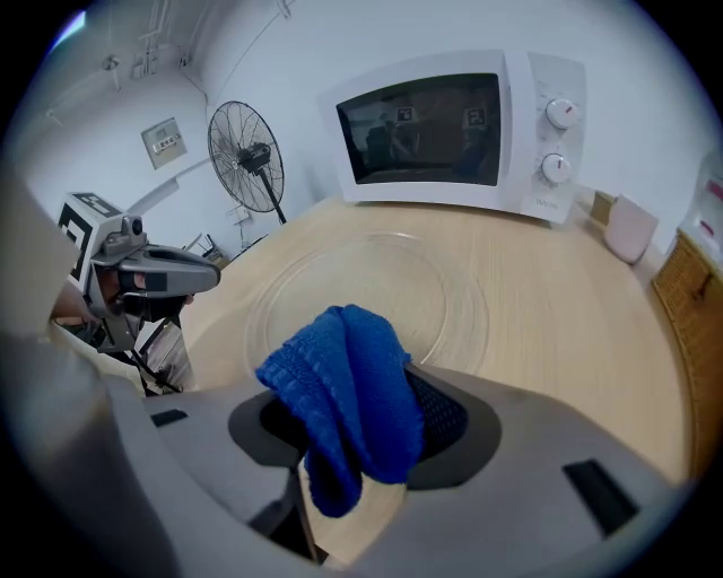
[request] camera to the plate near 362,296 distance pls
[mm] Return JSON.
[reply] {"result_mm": 179}
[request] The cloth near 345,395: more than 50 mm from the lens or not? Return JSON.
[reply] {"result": true}
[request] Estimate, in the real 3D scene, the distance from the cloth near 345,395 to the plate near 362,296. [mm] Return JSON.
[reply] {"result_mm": 112}
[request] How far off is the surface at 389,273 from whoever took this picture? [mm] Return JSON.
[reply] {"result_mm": 195}
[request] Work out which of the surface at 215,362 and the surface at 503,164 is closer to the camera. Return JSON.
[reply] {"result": "surface at 215,362"}
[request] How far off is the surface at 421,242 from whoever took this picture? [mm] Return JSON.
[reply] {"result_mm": 228}
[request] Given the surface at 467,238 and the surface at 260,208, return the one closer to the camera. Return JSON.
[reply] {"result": "surface at 467,238"}
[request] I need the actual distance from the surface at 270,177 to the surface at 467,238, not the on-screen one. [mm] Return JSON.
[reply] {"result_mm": 1326}
